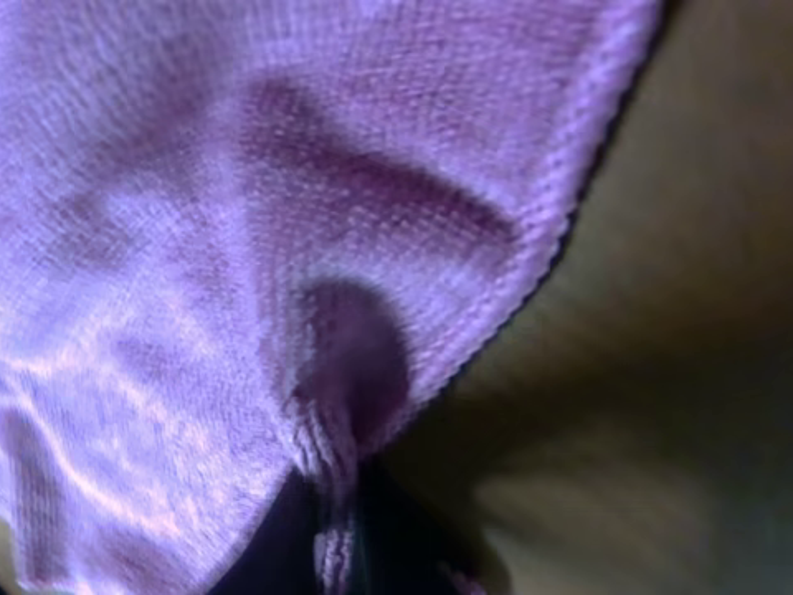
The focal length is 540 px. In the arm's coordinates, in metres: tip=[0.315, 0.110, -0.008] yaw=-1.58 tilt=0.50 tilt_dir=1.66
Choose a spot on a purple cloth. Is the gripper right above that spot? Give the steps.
Purple cloth: pixel (190, 214)
Going straight down, the gripper lands at: (350, 467)
Error right in the picture ~ -0.033 m
Error up in the picture ~ 0.044 m
Picture right, in the arm's axes = (cos(yaw), sin(yaw)) = (cos(-1.58), sin(-1.58)) = (-0.009, -1.000)
Picture up, in the arm's axes = (-sin(yaw), cos(yaw)) = (1.000, -0.009)
Move = error right * picture right + error up * picture up = -0.033 * (-0.009, -1.000) + 0.044 * (1.000, -0.009) = (0.044, 0.033) m
New position = tip + move = (0.315, 0.110) + (0.044, 0.033) = (0.359, 0.143) m
Distance to move = sqrt(0.044**2 + 0.033**2) = 0.055 m
Lined up (within 0.02 m)? 0.055 >= 0.02, so no
